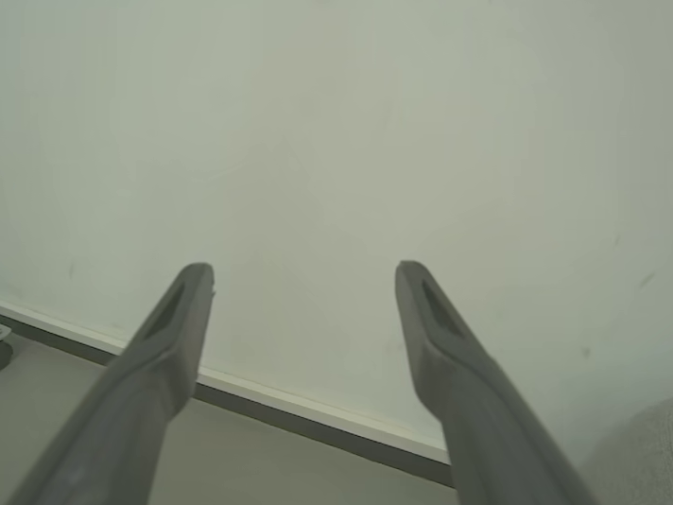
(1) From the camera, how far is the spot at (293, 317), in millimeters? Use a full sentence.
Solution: Relative to the camera, the spot at (293, 317) sits at a depth of 611 mm.
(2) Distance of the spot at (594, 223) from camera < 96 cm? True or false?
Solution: True
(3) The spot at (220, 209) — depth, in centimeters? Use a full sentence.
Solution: The spot at (220, 209) lies at roughly 59.0 cm from the camera.
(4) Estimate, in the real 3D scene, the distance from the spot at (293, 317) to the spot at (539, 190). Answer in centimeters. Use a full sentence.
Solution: A straight line from the spot at (293, 317) to the spot at (539, 190) would be 33.5 cm long.
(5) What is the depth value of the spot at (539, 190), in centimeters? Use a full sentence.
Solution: In camera coordinates, the spot at (539, 190) has a depth of 44.1 cm.
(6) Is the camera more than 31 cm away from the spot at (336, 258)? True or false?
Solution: True
